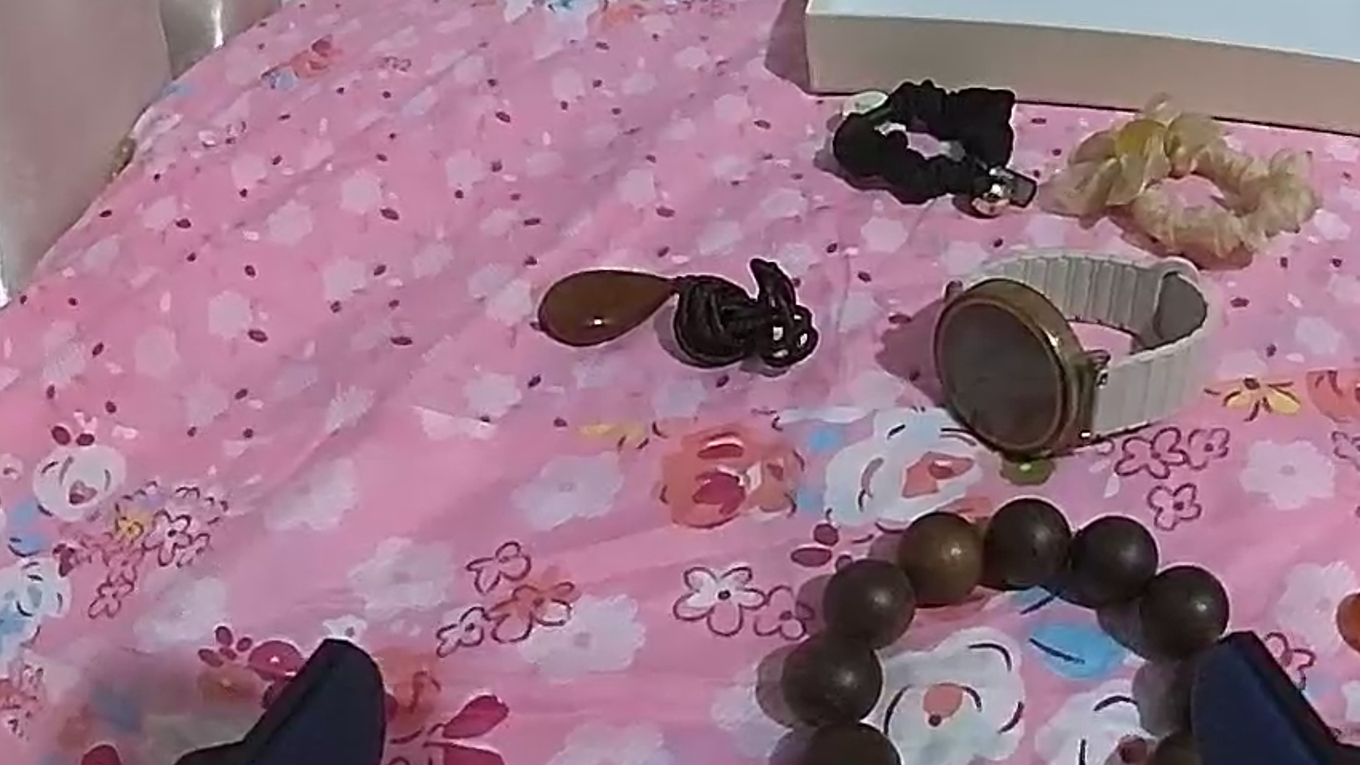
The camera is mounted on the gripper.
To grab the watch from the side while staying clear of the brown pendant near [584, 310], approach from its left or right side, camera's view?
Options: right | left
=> right
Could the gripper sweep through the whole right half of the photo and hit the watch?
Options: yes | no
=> yes
